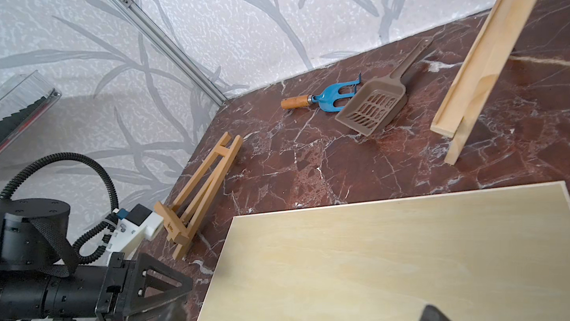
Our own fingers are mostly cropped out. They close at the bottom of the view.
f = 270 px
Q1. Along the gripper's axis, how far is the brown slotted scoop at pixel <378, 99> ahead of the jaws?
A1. The brown slotted scoop at pixel <378, 99> is 15.3 inches ahead.

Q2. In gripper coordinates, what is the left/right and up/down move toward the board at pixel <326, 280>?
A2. To center the board at pixel <326, 280> on the tool axis, the gripper moves 1.2 inches to the right and 7.1 inches down.

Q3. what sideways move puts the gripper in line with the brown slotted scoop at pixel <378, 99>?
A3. It's 5.1 inches to the right.

